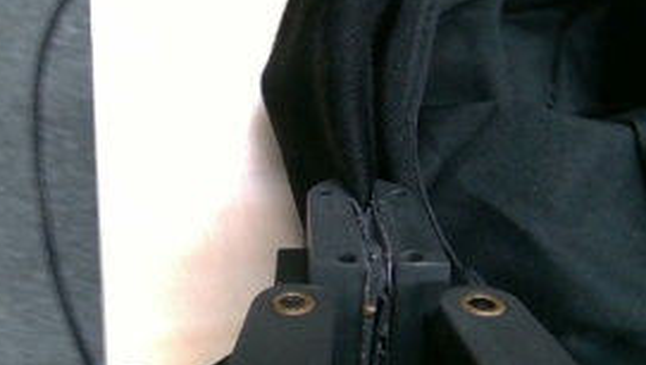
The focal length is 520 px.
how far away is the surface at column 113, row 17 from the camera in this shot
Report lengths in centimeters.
around 15.1 centimeters
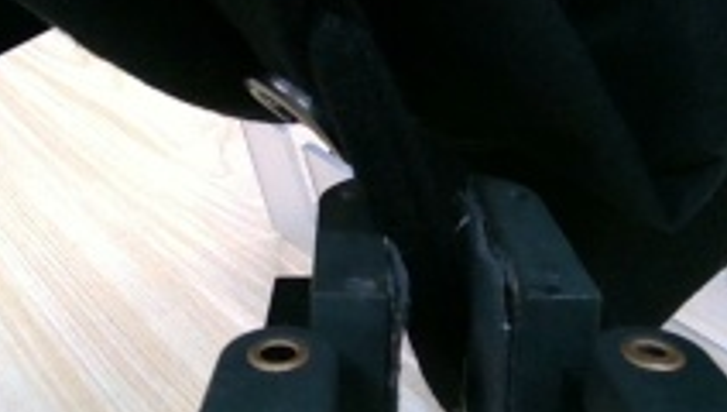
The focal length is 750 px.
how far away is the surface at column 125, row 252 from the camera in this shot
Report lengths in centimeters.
around 30.6 centimeters
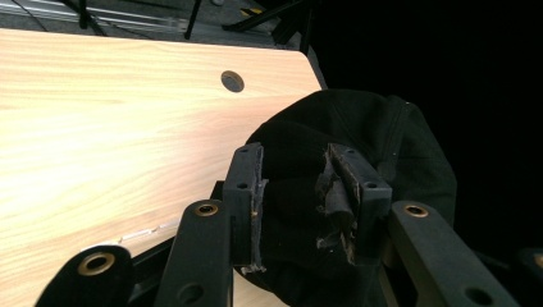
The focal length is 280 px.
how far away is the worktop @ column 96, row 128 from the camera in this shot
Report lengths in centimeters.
around 37.6 centimeters
